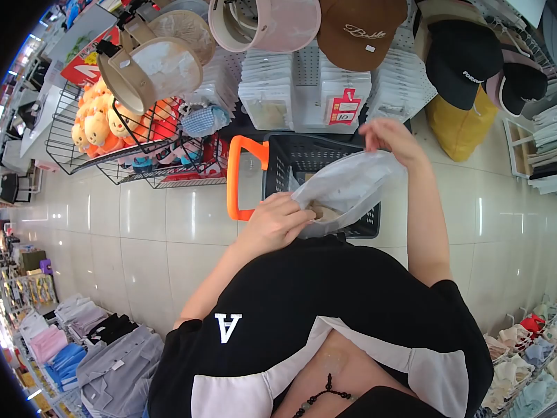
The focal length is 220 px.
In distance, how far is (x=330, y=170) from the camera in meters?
0.394

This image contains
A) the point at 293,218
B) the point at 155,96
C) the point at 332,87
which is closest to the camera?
the point at 293,218

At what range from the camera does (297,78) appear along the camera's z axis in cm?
84.1

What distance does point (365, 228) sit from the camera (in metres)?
0.884

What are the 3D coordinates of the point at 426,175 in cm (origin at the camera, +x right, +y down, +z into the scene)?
(25.3, -6.2, 30.5)

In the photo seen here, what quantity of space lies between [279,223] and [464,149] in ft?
4.707

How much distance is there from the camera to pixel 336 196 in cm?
65.0

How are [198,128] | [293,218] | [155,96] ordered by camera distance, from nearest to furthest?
[293,218], [155,96], [198,128]

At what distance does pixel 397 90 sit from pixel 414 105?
0.079 metres

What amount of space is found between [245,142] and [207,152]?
1.772 feet

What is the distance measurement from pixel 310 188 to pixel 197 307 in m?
0.300

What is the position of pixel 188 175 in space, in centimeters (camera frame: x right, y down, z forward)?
(-64.5, -23.8, 143.4)

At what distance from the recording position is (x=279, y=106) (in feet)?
1.961

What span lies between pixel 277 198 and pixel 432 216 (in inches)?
10.50

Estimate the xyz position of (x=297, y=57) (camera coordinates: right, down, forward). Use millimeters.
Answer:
(55, -588, 685)

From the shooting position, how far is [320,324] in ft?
0.637

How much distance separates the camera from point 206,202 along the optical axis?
1.409 meters

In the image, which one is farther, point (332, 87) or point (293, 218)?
point (332, 87)

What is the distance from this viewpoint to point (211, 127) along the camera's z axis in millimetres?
661

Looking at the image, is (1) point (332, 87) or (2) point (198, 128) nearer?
(1) point (332, 87)

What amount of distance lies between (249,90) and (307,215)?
0.437 m

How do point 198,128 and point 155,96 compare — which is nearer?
point 155,96

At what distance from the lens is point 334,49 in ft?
1.279
